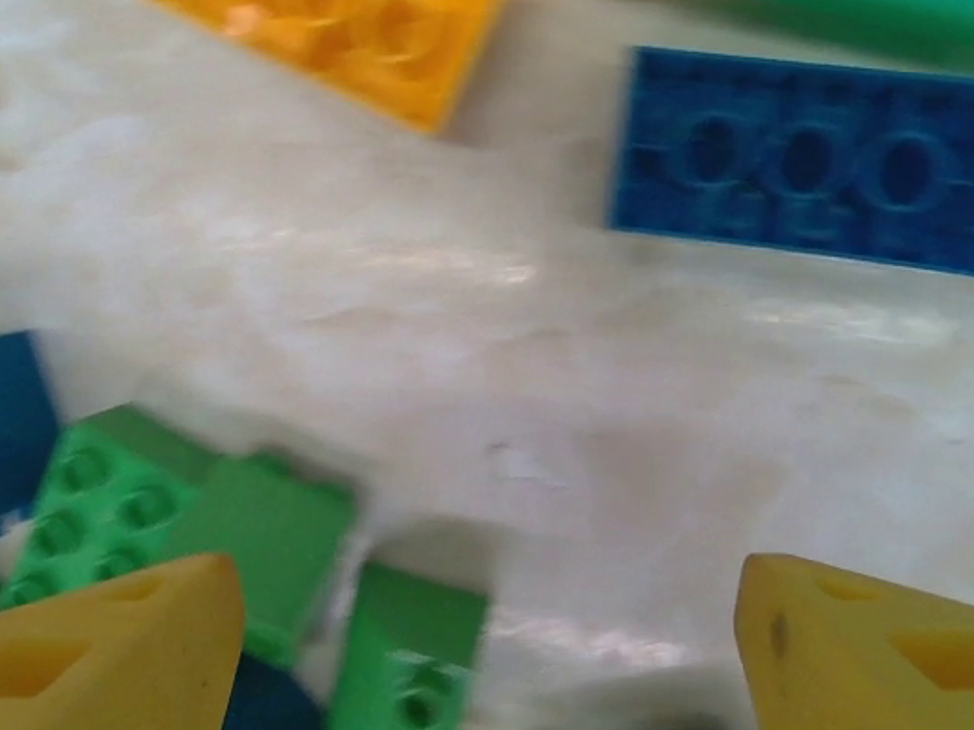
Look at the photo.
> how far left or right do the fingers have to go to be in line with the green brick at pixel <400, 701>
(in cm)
1.6 left
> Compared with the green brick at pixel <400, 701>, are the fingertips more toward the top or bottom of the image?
top
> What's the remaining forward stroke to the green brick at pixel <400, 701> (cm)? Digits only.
2.3
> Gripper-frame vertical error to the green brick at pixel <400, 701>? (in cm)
5.2 down
